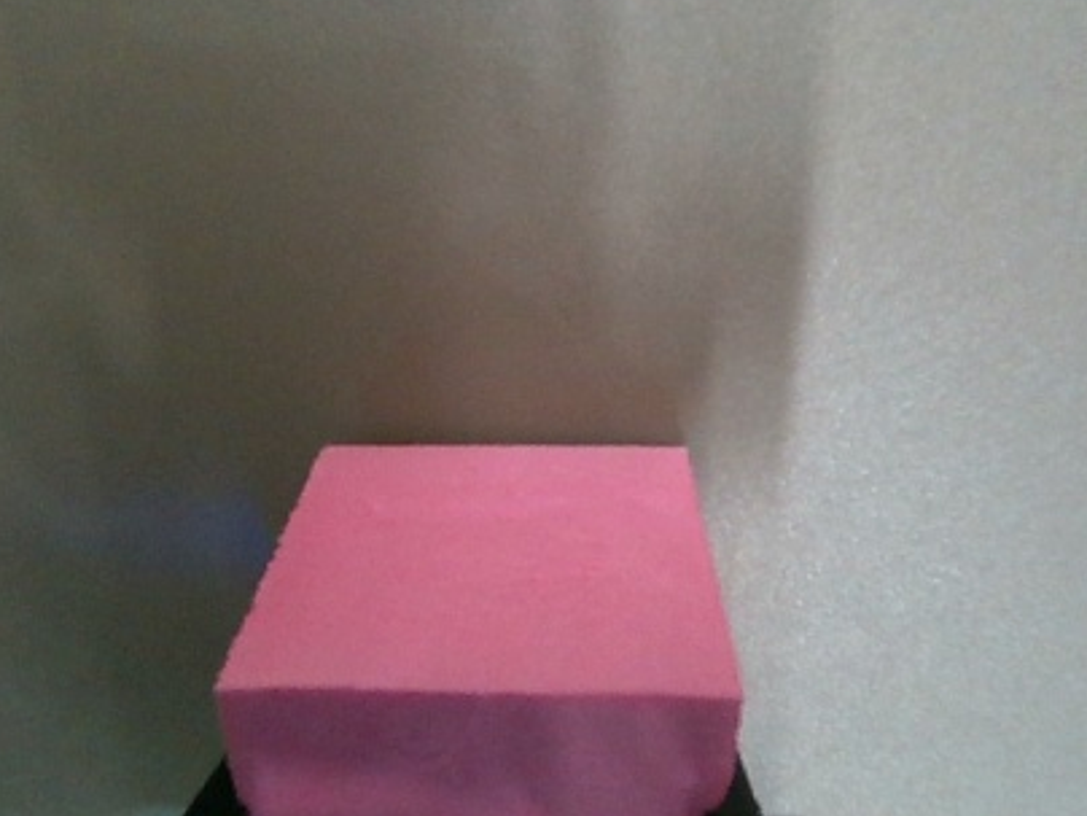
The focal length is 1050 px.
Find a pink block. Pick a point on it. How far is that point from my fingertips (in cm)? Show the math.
Where the fingertips would meet: at (491, 793), depth ~ 16.4 cm
Pink block: at (480, 690), depth ~ 11.3 cm
Forward = object depth - fingertip depth = 11.3 - 16.4 = -5.1 cm
Right of the fingertips ~ 0.2 cm
Down from the fingertips ~ -3.1 cm
Total distance = sqrt(forward**2 + right**2 + down**2) = sqrt((-5.1)**2 + 0.2**2 + (-3.1)**2) = 6.0 cm
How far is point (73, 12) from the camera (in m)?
0.151
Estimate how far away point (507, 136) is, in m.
0.154
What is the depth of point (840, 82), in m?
0.148
